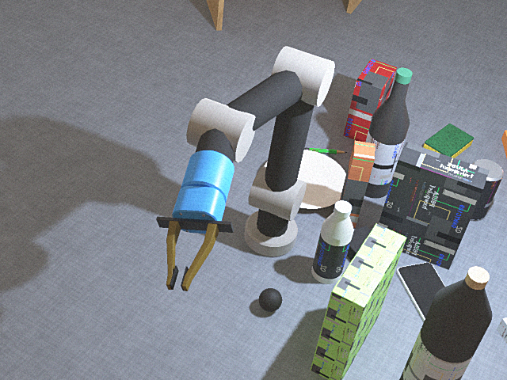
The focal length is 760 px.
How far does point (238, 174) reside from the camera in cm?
163.6

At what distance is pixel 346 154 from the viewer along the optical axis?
5.645 ft

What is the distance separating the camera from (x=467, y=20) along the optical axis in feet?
7.270

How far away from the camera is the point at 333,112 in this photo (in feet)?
6.002

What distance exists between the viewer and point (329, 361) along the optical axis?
1254 millimetres

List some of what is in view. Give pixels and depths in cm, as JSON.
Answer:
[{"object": "box", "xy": [358, 177], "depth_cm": 146.0}, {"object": "bottle", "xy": [451, 330], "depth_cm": 110.3}]

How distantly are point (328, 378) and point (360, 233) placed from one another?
33.2 cm

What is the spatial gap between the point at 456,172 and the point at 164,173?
0.609m

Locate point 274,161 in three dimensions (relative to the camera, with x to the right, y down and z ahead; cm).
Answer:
(3.8, -5.0, 135.4)

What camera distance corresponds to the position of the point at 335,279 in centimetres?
143.6

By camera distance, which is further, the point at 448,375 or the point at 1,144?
the point at 1,144

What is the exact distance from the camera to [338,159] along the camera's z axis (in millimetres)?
1706

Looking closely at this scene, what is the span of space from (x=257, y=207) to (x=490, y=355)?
19.64 inches

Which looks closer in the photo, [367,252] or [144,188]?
[367,252]

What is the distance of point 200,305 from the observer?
1.373 meters

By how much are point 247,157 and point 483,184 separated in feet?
1.766

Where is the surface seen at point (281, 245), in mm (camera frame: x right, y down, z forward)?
(54, 107, 1455)
